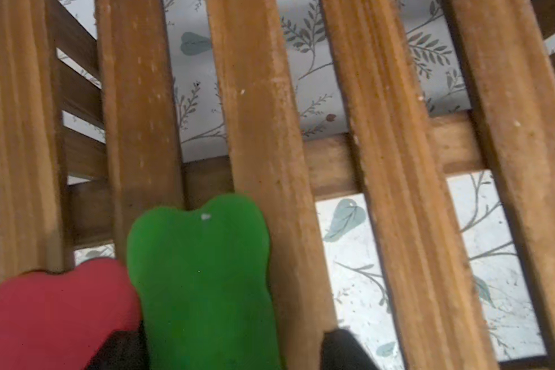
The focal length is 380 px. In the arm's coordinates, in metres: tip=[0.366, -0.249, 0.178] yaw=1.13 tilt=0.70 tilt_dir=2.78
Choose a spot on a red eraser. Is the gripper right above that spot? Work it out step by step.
Red eraser: pixel (47, 323)
Where the gripper would land: (225, 349)
Error right in the picture ≈ -0.046 m
Error up in the picture ≈ 0.005 m
Picture right, in the arm's axes = (cos(yaw), sin(yaw)) = (cos(1.13), sin(1.13)) = (0.427, 0.904)
Picture up, in the arm's axes = (-sin(yaw), cos(yaw)) = (-0.904, 0.427)
Move = error right · picture right + error up · picture up = -0.046 · (0.427, 0.904) + 0.005 · (-0.904, 0.427) = (-0.024, -0.039) m
Goal = tip + move = (0.366, -0.249) + (-0.024, -0.039) = (0.342, -0.288) m
Distance to move = √((-0.024)² + (-0.039)²) = 0.046 m
Lined up (within 0.02 m)? 0.046 ≥ 0.02, so no
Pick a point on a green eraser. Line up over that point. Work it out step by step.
Green eraser: pixel (200, 294)
Where the gripper would land: (225, 349)
Error right in the picture ≈ -0.006 m
Error up in the picture ≈ 0.011 m
Picture right, in the arm's axes = (cos(yaw), sin(yaw)) = (cos(1.13), sin(1.13)) = (0.427, 0.904)
Picture up, in the arm's axes = (-sin(yaw), cos(yaw)) = (-0.904, 0.427)
Move = error right · picture right + error up · picture up = -0.006 · (0.427, 0.904) + 0.011 · (-0.904, 0.427) = (-0.013, -0.001) m
Goal = tip + move = (0.366, -0.249) + (-0.013, -0.001) = (0.353, -0.250) m
Distance to move = √((-0.013)² + (-0.001)²) = 0.013 m
Lined up before the move (within 0.02 m)? 0.013 < 0.02, so yes
